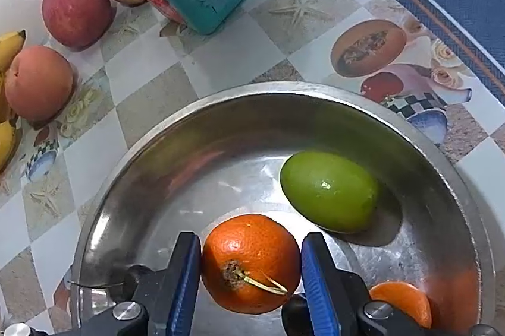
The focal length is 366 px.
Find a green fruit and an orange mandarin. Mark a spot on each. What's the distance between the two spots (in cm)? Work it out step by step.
Green fruit: at (329, 188), depth ≈ 17.0 cm
Orange mandarin: at (250, 264), depth ≈ 11.5 cm
Difference across the image ≈ 4.2 cm
Depth difference = 17.0 - 11.5 = 5.5 cm
Straight-line distance = √(difference across the image² + depth difference²) = √(4.2² + 5.5²) = 6.9 cm
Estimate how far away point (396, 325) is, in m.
0.071
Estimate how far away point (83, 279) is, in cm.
21.0
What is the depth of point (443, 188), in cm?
14.9
